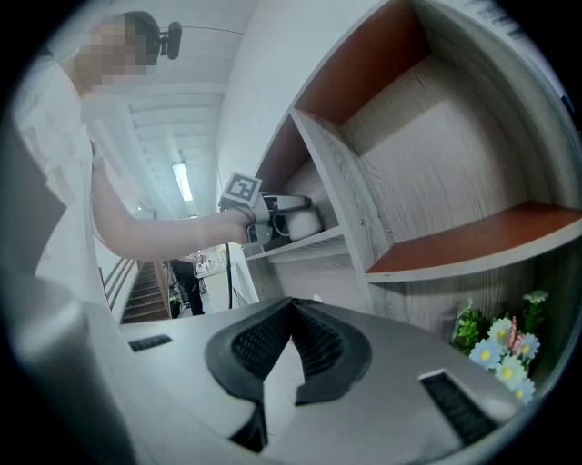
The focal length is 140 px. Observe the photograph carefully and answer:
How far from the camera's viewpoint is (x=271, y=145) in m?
0.262

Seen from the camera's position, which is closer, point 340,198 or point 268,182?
point 340,198

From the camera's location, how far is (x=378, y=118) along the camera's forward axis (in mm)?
188

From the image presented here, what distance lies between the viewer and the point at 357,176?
0.214 m

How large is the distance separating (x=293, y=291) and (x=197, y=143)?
2.406 meters

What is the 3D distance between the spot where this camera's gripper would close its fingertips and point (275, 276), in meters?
0.649

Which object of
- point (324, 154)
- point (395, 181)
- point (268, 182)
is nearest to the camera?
point (324, 154)

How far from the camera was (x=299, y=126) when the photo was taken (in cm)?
18.3

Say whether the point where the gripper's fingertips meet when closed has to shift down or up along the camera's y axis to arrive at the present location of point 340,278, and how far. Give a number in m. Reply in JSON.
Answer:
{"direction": "down", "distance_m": 0.086}

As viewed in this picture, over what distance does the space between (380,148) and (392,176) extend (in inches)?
2.29

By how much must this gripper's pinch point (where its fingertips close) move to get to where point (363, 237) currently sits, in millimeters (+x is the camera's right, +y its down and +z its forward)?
(103, -42, 65)

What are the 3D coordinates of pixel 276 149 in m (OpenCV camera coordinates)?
(-0.033, -0.177, 0.278)

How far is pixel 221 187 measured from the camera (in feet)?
5.782

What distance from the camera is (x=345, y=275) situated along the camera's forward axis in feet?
1.131

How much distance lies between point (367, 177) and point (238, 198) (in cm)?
24.8

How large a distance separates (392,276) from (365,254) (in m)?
0.046

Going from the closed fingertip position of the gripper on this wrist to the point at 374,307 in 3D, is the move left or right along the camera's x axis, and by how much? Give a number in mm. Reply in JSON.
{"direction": "right", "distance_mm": 115}

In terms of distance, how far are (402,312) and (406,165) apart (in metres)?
0.267

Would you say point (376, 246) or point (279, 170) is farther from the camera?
point (279, 170)

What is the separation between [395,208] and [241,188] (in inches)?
11.39

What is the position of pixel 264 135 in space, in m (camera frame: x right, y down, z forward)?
(-0.127, -0.427, 0.548)

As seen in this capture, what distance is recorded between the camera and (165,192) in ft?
7.374

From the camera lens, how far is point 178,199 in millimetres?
2615

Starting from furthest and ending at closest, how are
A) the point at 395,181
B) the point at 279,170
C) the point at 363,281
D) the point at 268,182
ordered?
the point at 268,182, the point at 279,170, the point at 395,181, the point at 363,281

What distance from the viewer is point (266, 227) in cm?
27.0

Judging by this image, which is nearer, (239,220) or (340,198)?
(340,198)

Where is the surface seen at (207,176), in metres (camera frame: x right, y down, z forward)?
(-1.687, -1.052, 2.392)
